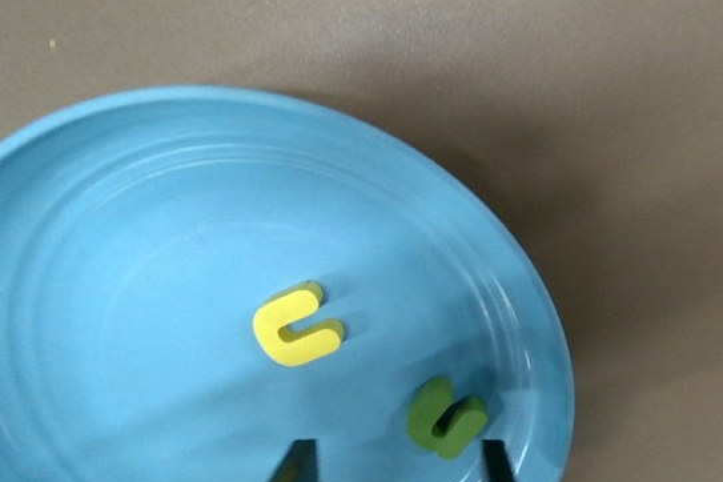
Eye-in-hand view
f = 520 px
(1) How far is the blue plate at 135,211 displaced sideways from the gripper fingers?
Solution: 0.076 metres to the left
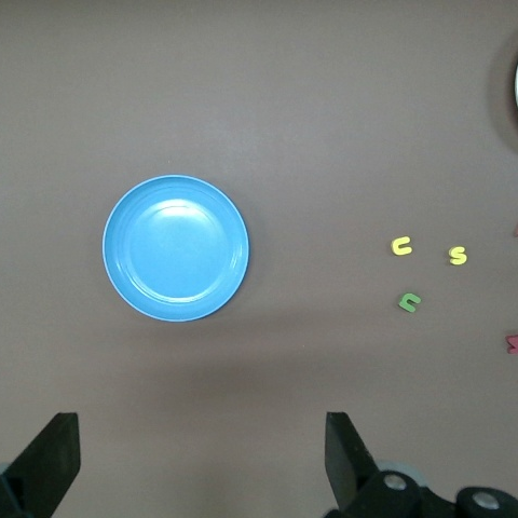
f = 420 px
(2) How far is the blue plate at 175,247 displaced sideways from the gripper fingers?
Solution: 0.066 metres to the left
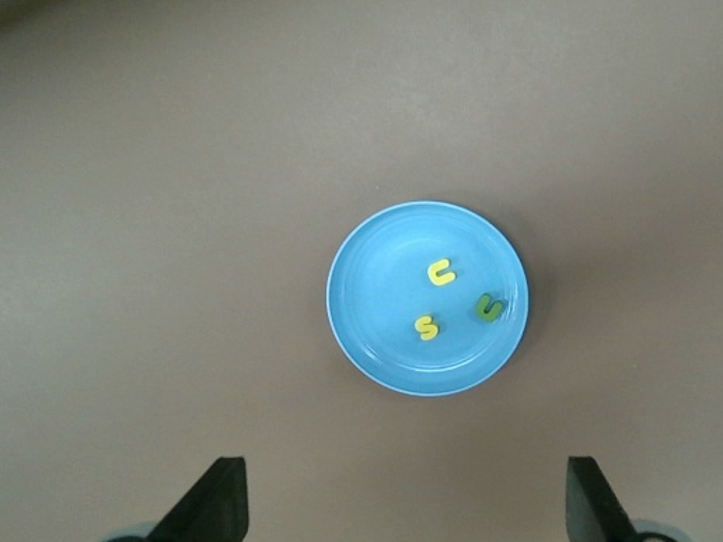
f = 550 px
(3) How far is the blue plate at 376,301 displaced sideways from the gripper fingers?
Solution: 0.058 metres to the left
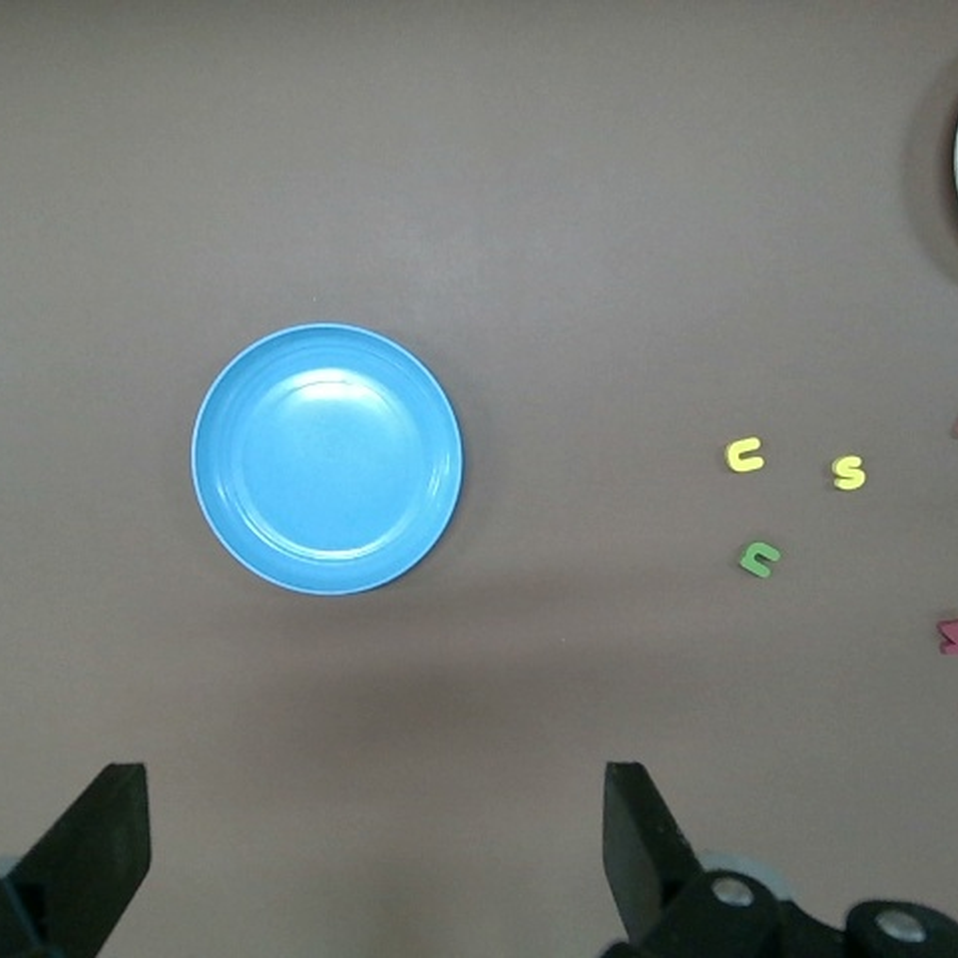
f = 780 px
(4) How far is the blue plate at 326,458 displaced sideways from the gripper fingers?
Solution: 0.066 metres to the left
